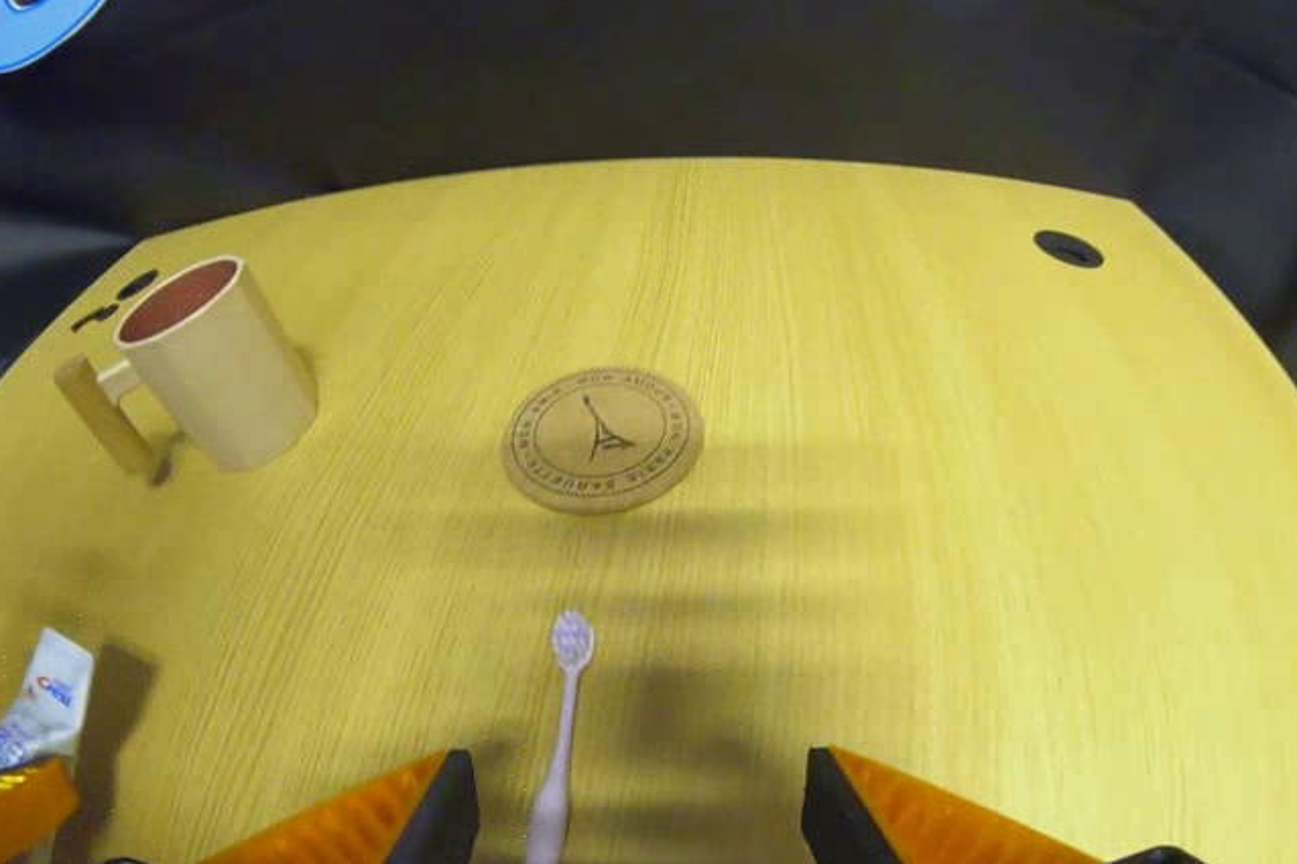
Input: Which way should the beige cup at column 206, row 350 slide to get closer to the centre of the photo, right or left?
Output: Right.
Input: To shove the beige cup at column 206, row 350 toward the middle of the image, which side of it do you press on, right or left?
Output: Left.
